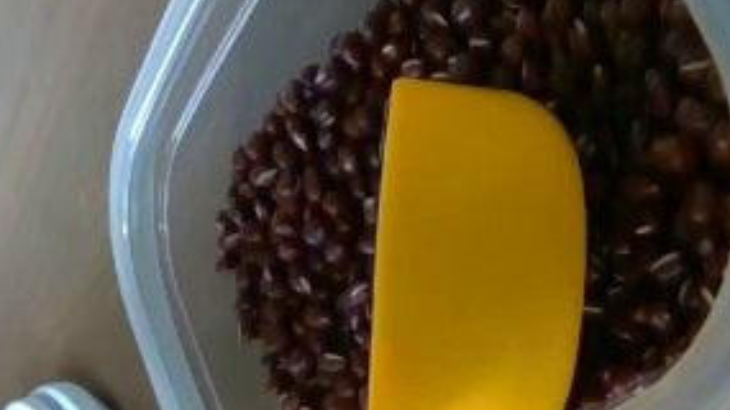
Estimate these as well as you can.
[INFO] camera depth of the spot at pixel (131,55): 14.2 in
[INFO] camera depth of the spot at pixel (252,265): 8.1 in
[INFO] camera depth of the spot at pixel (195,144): 7.8 in
